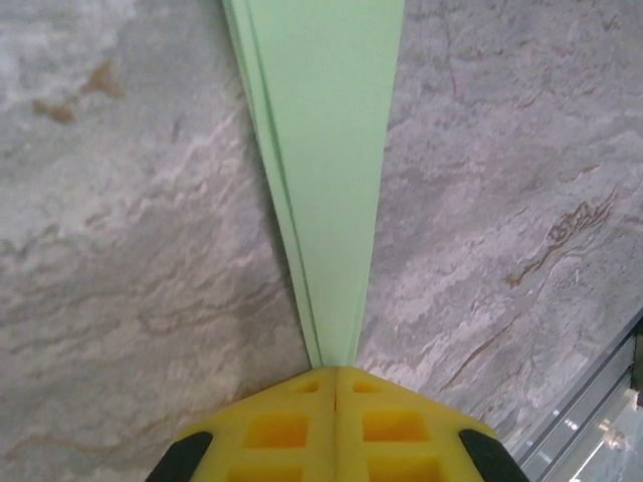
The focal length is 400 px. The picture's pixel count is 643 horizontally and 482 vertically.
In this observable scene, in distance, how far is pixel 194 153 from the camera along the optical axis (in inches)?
2.55

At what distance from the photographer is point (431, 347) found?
11.5cm

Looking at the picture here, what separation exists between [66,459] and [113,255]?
0.04 meters

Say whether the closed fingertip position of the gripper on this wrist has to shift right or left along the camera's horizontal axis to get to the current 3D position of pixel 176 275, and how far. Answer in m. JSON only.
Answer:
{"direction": "left", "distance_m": 0.027}

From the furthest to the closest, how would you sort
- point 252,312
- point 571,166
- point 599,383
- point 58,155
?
point 599,383 > point 571,166 > point 252,312 > point 58,155

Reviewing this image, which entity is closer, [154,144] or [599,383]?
[154,144]

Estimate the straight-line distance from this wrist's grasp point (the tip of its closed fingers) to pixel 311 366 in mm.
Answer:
9

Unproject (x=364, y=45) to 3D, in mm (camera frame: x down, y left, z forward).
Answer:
(-38, -7, 76)

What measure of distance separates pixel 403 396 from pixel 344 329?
0.02m

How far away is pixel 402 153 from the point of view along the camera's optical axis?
9.0 centimetres

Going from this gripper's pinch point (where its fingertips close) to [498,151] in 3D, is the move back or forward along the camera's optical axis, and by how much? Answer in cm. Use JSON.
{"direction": "forward", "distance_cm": 1.8}

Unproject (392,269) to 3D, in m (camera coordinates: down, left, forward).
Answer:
(0.007, -0.016, 0.098)

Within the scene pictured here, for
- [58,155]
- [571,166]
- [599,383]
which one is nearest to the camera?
[58,155]

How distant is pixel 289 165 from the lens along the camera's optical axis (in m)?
0.07

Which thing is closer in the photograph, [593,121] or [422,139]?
[422,139]

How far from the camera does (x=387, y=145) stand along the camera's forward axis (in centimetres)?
8.7

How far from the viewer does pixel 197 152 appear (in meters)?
0.07

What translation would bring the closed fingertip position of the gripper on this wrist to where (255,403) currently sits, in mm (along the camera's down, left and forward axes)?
(-5, 15, -19)

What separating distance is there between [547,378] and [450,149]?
123mm

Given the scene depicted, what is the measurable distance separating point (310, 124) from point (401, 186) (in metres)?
0.03

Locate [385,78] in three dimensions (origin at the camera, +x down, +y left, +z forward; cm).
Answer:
(-3.3, -1.2, 8.0)

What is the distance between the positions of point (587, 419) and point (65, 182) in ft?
0.84

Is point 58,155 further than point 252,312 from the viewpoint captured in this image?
No

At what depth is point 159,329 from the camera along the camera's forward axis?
2.70 inches

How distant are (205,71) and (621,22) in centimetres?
14.5

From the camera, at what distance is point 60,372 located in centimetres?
6.1

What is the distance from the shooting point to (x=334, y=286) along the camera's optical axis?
3.37 inches
